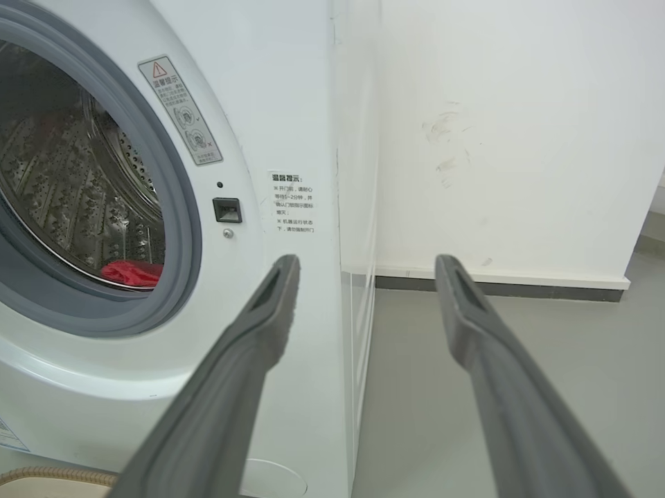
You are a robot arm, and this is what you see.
I need the depth offset of the white wall at (530, 138) relative to the surface at (478, 348), please.
Roughly 66.1 cm farther from the camera.

Depth reading at the surface at (420, 339)?
The surface at (420, 339) sits about 81.2 cm away.

Estimate the camera's range to the surface at (311, 286).
The camera is 29.8 cm from the surface at (311, 286).

By how much does the camera's distance to the surface at (60, 139) exceed its distance to the surface at (475, 451)?
Estimated 8.4 cm.

How long would a straight line from the surface at (60, 139) to the white wall at (530, 138) be?
~95.0 cm

